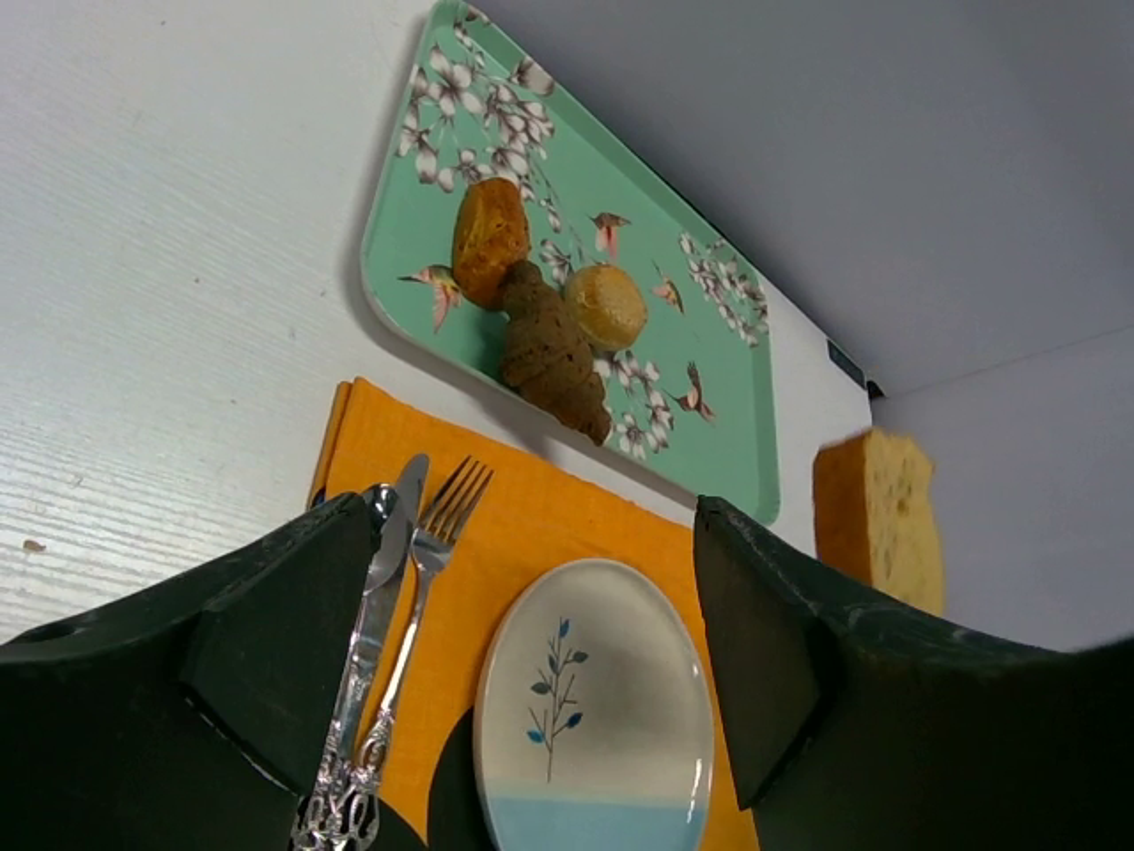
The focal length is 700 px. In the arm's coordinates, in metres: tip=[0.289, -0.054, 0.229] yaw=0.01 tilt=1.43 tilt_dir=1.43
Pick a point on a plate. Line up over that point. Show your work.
Plate: pixel (592, 745)
Going straight down, the gripper lands at: (175, 639)
Gap right in the image: about 0.242 m
Gap up in the image: about -0.029 m
Image right, in the arm's axes = (cos(yaw), sin(yaw)) = (cos(0.01), sin(0.01)) = (1.000, 0.010)
Image up, in the arm's axes = (-sin(yaw), cos(yaw)) = (-0.010, 1.000)
Move = gap right * image right + gap up * image up = 0.242 * (1.000, 0.010) + (-0.029) * (-0.010, 1.000) = (0.242, -0.027) m
Target = tip + move = (0.289, -0.054) + (0.242, -0.027) = (0.531, -0.081) m
Length of the move = sqrt(0.242^2 + (-0.027)^2) = 0.244 m
Already lined up (within 0.02 m)? 0.244 >= 0.02, so no
